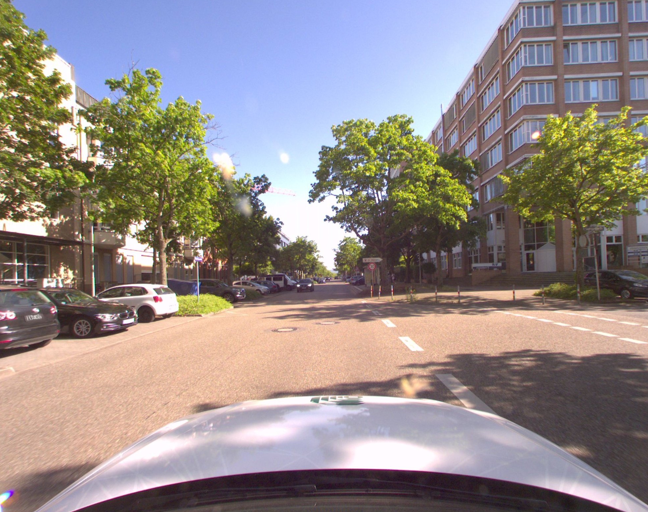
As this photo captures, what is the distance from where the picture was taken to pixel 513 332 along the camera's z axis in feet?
24.7

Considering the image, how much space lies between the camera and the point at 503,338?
695 centimetres

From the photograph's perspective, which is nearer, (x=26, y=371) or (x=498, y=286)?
(x=26, y=371)

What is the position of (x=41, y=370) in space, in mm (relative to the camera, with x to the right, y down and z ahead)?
(-5319, 2133, 6083)

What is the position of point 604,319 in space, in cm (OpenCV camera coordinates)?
(809, 181, 893)

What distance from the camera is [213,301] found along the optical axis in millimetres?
16622

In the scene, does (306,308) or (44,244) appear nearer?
(306,308)

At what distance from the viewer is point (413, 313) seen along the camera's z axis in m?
11.9

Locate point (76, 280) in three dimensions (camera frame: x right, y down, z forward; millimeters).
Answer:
(-17417, 1741, 23052)

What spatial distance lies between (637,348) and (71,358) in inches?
450

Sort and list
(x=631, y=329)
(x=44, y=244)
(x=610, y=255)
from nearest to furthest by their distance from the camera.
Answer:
(x=631, y=329) < (x=44, y=244) < (x=610, y=255)

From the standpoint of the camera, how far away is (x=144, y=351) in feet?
24.1

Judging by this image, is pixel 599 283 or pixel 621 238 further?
pixel 621 238

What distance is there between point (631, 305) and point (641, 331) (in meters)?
7.87

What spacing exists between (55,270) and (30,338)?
18.1m

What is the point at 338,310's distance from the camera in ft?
46.1

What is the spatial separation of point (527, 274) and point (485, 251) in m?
8.68

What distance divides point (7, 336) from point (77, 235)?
20.1 m

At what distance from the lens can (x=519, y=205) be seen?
688 inches

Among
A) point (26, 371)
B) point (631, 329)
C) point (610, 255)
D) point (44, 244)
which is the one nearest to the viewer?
point (26, 371)

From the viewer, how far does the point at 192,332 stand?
9622mm

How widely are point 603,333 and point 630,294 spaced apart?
11049 mm

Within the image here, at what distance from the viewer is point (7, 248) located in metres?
21.4
